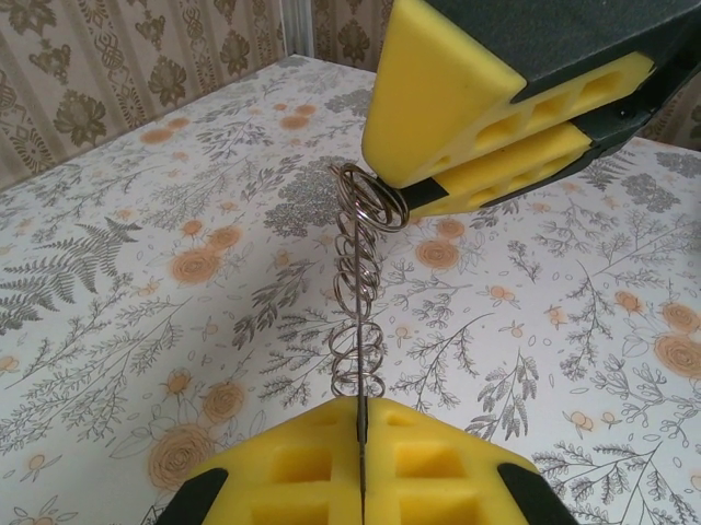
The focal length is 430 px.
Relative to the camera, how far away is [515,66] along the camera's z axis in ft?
0.266

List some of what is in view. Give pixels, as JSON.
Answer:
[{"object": "keyring", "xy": [359, 280]}]

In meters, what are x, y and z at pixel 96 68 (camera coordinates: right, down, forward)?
(-0.331, -0.251, 0.542)

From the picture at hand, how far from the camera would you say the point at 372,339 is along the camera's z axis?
1.075ft

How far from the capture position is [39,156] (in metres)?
0.524

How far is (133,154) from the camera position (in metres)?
0.525

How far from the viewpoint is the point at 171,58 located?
62.3 centimetres

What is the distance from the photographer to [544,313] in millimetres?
344

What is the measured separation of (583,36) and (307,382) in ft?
0.873

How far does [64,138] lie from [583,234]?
62.2cm

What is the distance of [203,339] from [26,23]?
1.403 ft

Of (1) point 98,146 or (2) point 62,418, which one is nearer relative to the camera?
(2) point 62,418

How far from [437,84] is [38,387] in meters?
0.343

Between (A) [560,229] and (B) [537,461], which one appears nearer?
(B) [537,461]

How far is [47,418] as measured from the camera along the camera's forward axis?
28.2 cm

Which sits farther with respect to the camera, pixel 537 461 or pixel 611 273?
pixel 611 273

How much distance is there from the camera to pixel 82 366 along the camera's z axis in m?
0.310

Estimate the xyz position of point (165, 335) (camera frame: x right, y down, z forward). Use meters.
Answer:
(-0.147, 0.056, 0.331)
